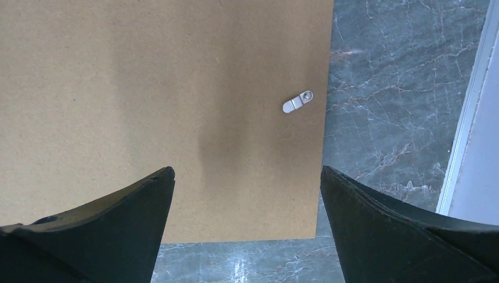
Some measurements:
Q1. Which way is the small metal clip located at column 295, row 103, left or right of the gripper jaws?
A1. right

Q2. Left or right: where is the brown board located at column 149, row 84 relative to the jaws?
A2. left

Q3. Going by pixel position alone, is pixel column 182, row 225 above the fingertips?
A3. no

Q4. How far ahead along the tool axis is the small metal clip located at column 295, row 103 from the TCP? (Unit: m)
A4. 0.052m

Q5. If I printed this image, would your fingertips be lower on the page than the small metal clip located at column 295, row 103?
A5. yes

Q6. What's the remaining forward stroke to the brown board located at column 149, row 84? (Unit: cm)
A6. 5.6cm

